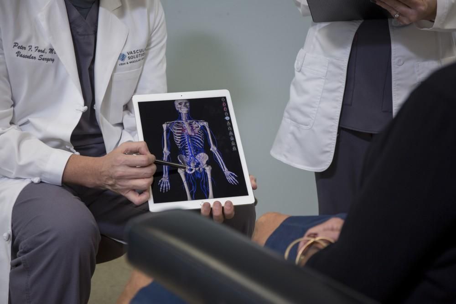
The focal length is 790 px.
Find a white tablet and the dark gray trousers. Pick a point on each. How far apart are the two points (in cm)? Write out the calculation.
White tablet: at (194, 149), depth ≈ 179.0 cm
Dark gray trousers: at (342, 172), depth ≈ 199.6 cm
Gap across the image ≈ 37.1 cm
Depth gap = 199.6 − 179.0 = 20.6 cm
Straight-line distance = √(gap across the image² + depth gap²) = √(37.1² + 20.6²) = 42.4 cm
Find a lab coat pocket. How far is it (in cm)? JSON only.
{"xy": [306, 89], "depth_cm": 197.4}
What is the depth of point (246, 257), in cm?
107.7
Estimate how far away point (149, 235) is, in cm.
110.7
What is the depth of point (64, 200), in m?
1.73
